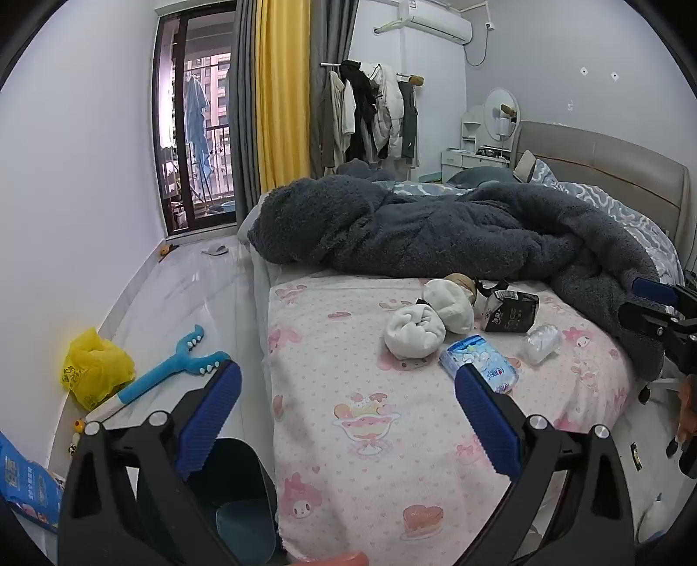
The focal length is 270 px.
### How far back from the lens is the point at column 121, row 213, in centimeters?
117.4 cm

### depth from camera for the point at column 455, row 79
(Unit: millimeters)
1988 mm

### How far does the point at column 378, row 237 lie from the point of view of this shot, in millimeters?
426 mm

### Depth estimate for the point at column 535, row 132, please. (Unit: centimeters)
148.1 cm

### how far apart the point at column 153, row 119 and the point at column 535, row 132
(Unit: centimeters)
317.3 cm

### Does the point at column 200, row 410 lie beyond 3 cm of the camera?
Yes

